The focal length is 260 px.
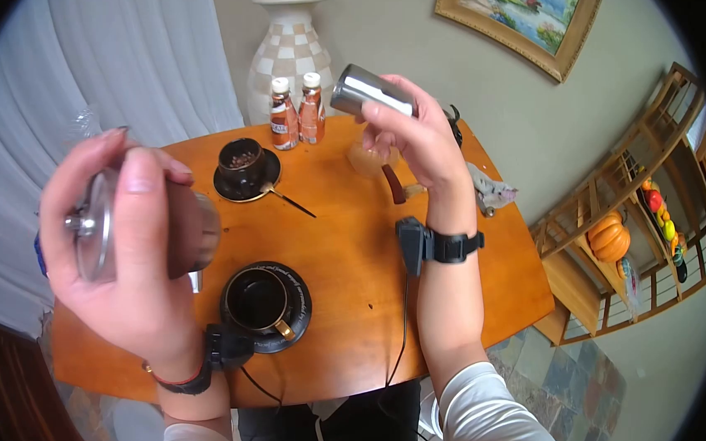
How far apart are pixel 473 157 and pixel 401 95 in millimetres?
469

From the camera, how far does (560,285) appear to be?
0.859 metres

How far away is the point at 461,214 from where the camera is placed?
26.6cm

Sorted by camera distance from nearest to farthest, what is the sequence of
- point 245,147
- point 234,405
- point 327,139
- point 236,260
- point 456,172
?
point 456,172
point 234,405
point 236,260
point 245,147
point 327,139

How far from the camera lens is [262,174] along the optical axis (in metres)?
0.472

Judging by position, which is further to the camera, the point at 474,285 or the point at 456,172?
the point at 474,285

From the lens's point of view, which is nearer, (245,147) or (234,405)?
(234,405)

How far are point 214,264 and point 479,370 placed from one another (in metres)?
0.445

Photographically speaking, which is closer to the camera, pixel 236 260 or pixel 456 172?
pixel 456 172

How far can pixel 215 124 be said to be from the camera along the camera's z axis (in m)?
1.327

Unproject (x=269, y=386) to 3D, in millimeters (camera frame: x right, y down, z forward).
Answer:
(-120, 243, 302)

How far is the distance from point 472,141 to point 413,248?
1.647 feet

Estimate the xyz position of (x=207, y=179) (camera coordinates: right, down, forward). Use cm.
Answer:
(-30.4, -8.9, 47.1)

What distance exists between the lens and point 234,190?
46.2 centimetres

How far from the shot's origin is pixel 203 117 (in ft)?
4.045

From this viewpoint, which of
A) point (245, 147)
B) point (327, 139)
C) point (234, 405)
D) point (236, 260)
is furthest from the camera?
point (327, 139)

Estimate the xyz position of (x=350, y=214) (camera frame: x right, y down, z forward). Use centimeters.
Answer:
(-0.4, -1.1, 48.0)

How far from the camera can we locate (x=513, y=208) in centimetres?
53.4

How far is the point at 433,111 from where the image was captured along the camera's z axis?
9.27 inches

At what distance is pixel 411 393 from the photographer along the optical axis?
1.508 ft

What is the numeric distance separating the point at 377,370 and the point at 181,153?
60.9 cm

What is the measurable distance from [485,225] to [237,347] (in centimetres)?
51.2

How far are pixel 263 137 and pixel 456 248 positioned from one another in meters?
0.492
